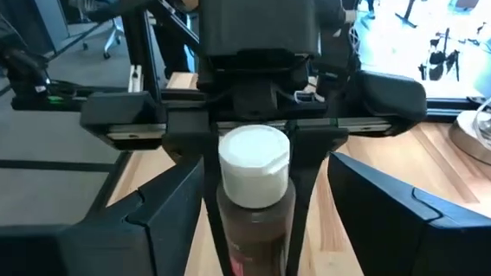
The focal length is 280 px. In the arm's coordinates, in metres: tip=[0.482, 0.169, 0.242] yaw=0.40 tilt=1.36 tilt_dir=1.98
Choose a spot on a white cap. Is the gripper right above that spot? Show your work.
White cap: at (254, 164)
Going straight down, the gripper lands at: (274, 166)
Error right in the image ≈ -0.008 m
Error up in the image ≈ -0.008 m
Image right, in the arm's axes = (cos(yaw), sin(yaw)) = (cos(0.40), sin(0.40)) = (0.921, 0.389)
Image up, in the arm's axes = (-sin(yaw), cos(yaw)) = (-0.389, 0.921)
Move = error right × image right + error up × image up = -0.008 × (0.921, 0.389) + (-0.008) × (-0.389, 0.921) = (-0.004, -0.010) m
Target = tip + move = (0.482, 0.169) + (-0.004, -0.010) = (0.478, 0.159) m
Length of the move = √((-0.004)² + (-0.010)²) = 0.011 m
Lined up (within 0.02 m)? 0.011 < 0.02, so yes
